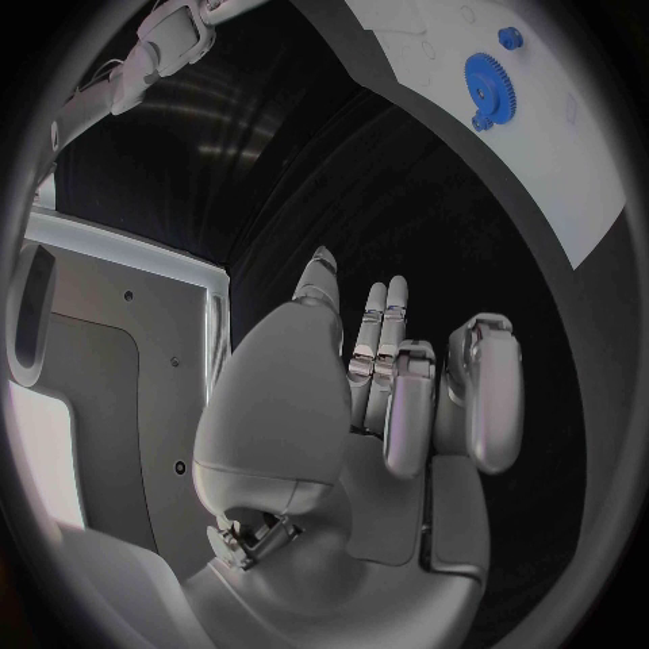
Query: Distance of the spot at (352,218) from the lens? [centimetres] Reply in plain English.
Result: Relative to the camera, the spot at (352,218) sits at a depth of 66.3 centimetres.
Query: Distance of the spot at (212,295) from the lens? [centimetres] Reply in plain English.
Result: Relative to the camera, the spot at (212,295) sits at a depth of 136.3 centimetres.
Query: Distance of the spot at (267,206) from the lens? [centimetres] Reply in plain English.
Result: Relative to the camera, the spot at (267,206) sits at a depth of 116.4 centimetres.
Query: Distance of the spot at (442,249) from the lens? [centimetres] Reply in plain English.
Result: Relative to the camera, the spot at (442,249) sits at a depth of 43.8 centimetres.
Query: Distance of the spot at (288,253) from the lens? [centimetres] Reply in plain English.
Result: Relative to the camera, the spot at (288,253) sits at a depth of 91.5 centimetres.
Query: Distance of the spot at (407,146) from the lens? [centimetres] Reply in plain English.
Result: Relative to the camera, the spot at (407,146) sits at a depth of 51.8 centimetres.
